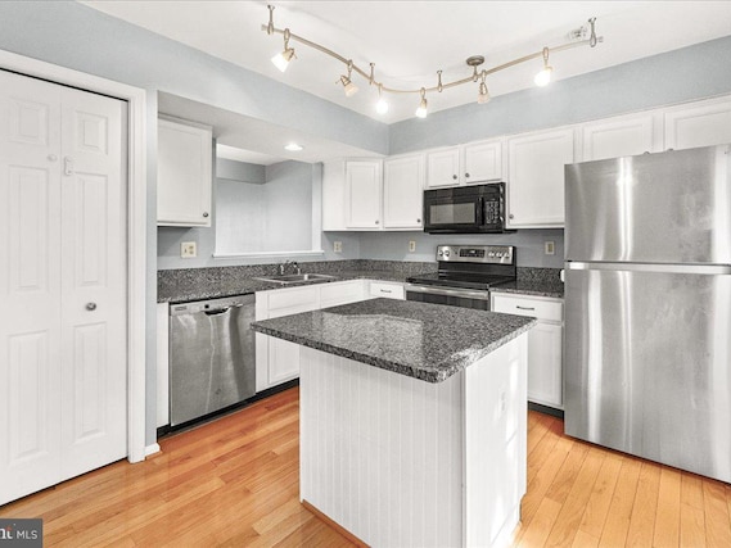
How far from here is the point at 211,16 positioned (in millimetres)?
2102

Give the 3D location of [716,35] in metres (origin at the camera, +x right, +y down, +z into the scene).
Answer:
(2.09, -1.42, 2.33)

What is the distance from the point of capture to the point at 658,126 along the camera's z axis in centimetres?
251

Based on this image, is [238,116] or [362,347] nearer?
[362,347]

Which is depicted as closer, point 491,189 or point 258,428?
point 258,428

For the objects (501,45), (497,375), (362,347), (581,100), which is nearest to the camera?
(362,347)

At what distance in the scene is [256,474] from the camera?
2120mm

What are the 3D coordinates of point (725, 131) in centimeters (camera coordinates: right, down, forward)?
(211, -84, 230)

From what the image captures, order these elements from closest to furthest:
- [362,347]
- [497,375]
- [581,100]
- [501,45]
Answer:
[362,347]
[497,375]
[501,45]
[581,100]

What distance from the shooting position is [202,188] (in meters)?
2.91

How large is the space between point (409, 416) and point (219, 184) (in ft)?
16.6

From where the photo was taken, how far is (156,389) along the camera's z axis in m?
2.35

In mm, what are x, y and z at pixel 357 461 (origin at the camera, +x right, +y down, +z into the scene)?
(-31, 743, 1550)

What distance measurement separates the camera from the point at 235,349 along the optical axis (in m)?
2.86

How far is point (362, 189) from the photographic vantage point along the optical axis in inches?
161

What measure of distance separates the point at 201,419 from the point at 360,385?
5.79ft

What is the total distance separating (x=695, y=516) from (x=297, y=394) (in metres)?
2.54

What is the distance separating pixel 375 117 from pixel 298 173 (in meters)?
1.75

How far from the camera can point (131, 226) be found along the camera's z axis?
2.17 metres

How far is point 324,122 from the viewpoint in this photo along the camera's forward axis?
3.30 metres

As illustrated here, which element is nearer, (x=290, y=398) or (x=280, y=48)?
(x=280, y=48)

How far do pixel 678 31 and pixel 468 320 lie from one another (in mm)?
2224

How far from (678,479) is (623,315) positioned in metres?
0.88
